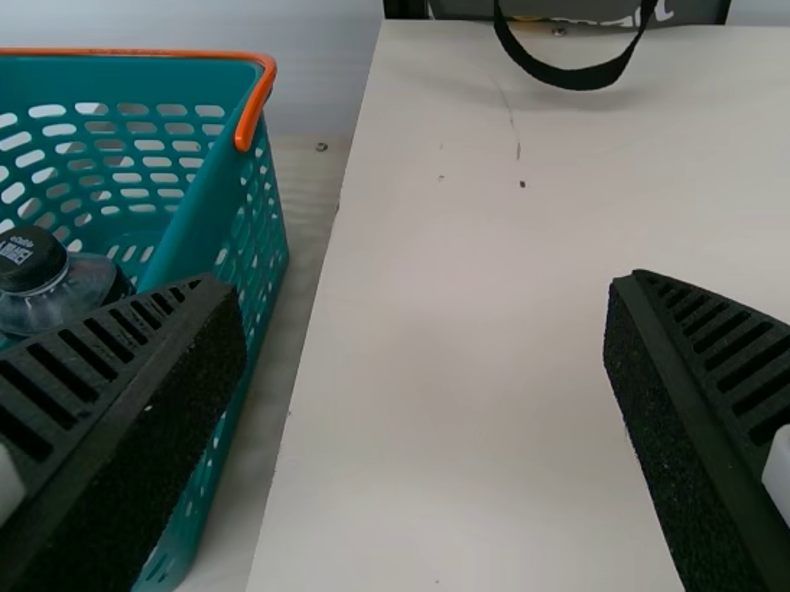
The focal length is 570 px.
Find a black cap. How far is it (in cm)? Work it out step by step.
Position in the image: (33, 257)
Edge pixels: (33, 225), (33, 289)
Span in pixels = 289 - 225 = 64 px
Real span ≈ 4.0 cm
Depth = focal length × real span / span in pixels = 570 × 4.0 / 64 = 35.6 cm
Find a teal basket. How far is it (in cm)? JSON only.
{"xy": [130, 153], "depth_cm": 50.0}
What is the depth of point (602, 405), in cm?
29.6
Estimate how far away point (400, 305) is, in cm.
33.7
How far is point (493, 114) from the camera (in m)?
0.45
